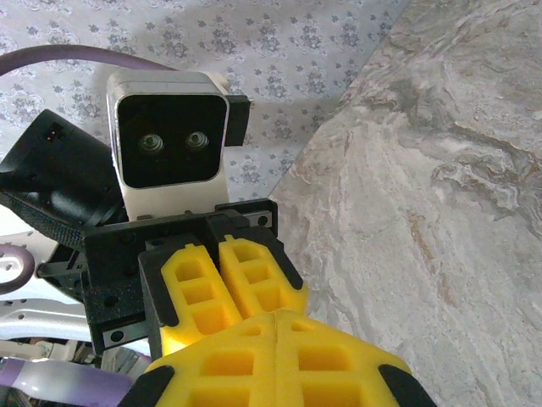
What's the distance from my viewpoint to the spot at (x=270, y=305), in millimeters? Around 109 mm.
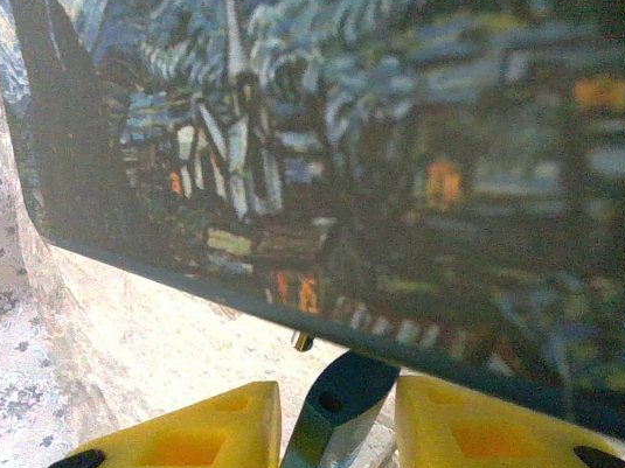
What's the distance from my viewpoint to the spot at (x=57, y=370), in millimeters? Around 485 mm.
